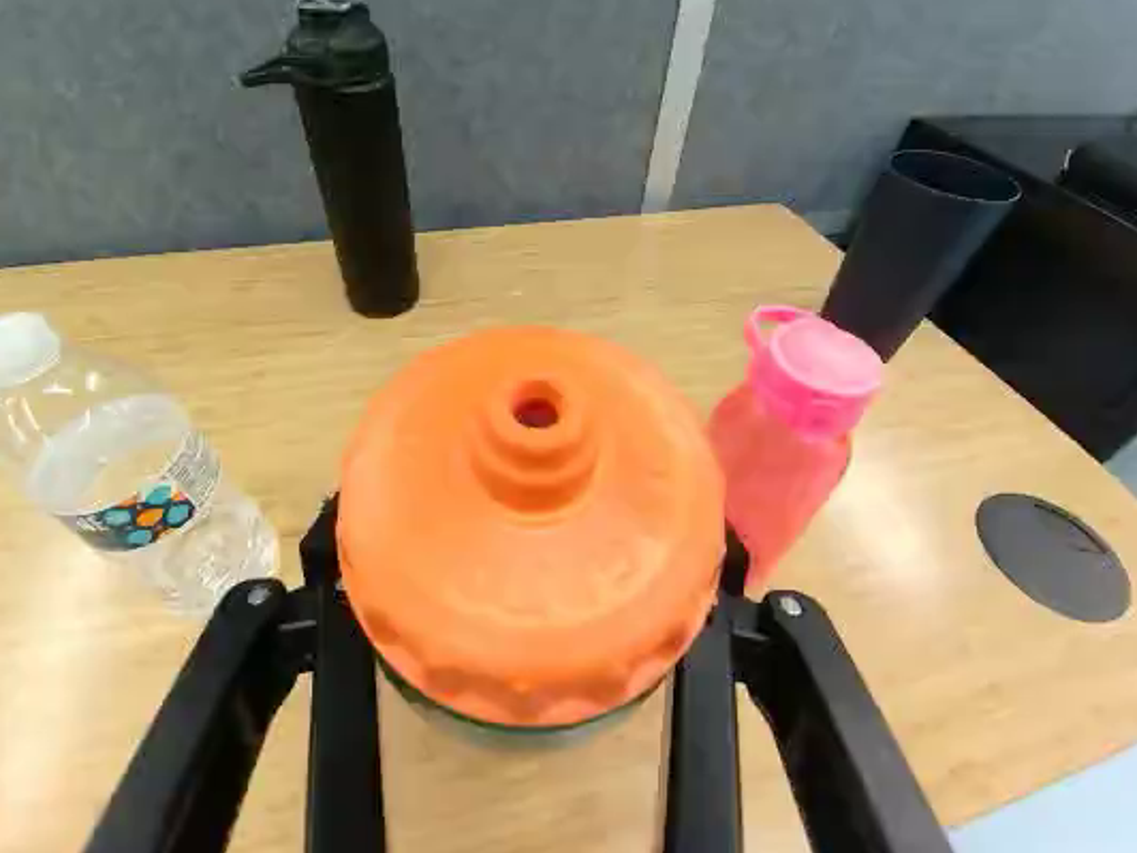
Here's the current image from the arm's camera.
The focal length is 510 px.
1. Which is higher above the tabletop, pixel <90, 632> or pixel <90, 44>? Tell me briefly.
Pixel <90, 44> is higher.
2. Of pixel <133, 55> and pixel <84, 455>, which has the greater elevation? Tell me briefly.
Pixel <133, 55> is higher.
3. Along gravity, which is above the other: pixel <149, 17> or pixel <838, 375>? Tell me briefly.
It's pixel <149, 17>.
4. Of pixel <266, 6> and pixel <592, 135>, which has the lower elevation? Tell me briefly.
It's pixel <592, 135>.
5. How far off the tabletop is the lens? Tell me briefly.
It's 31.1cm up.
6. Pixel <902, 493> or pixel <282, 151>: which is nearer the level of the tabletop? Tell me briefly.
It's pixel <902, 493>.
